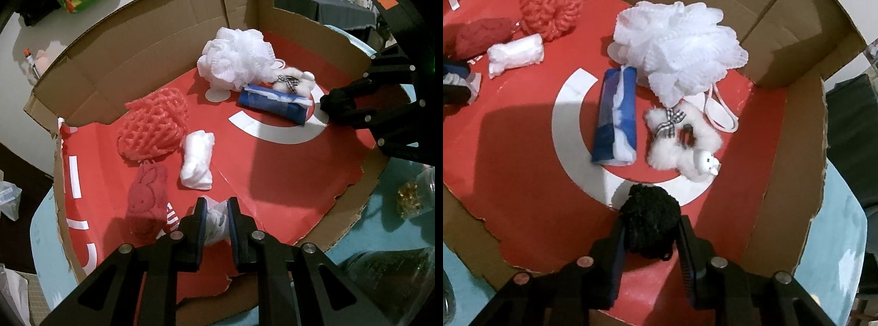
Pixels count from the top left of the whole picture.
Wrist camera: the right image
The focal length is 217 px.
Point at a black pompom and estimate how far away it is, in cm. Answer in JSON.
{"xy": [650, 222], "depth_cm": 10.5}
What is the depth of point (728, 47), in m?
0.126
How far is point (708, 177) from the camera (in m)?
0.155
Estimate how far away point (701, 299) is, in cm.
6.1
